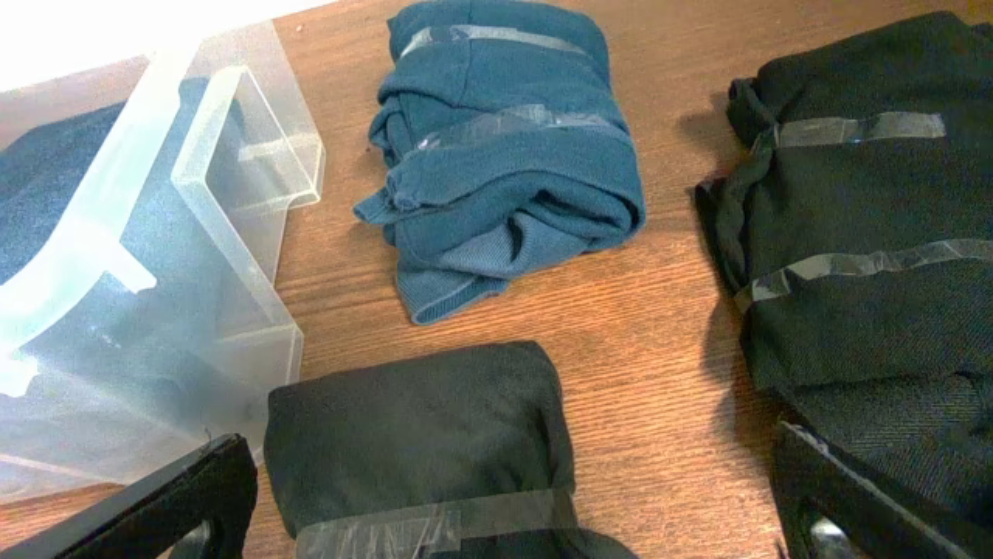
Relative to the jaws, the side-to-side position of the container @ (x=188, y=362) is 0.111m to the left.
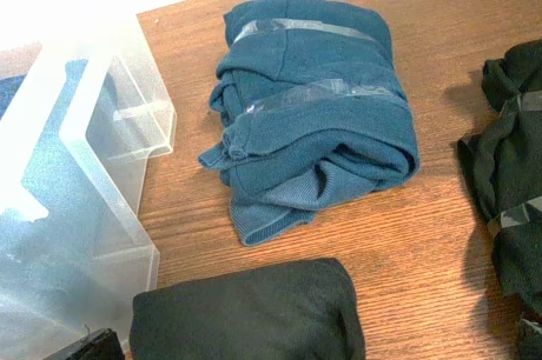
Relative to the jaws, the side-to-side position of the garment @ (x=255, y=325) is 0.023m to the left.
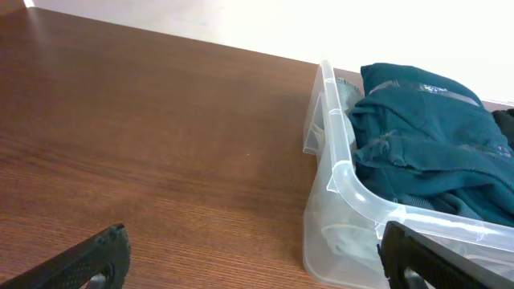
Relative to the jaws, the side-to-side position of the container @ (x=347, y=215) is 0.053m to the right.
